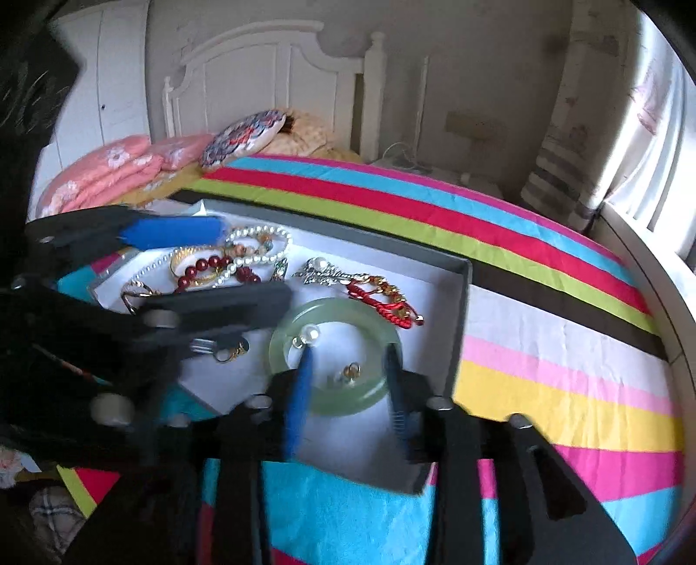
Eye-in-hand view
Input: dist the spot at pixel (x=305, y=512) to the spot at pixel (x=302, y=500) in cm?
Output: About 0.7 cm.
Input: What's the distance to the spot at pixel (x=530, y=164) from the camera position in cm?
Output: About 80.6 cm.
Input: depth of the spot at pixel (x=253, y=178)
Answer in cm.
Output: About 41.0 cm.
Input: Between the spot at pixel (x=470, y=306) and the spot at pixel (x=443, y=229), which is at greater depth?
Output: The spot at pixel (x=443, y=229).
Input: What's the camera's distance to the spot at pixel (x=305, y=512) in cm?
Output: About 9.8 cm.
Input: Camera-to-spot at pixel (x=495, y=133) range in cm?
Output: About 80.2 cm.
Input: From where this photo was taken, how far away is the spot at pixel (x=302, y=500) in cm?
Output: About 10.3 cm.
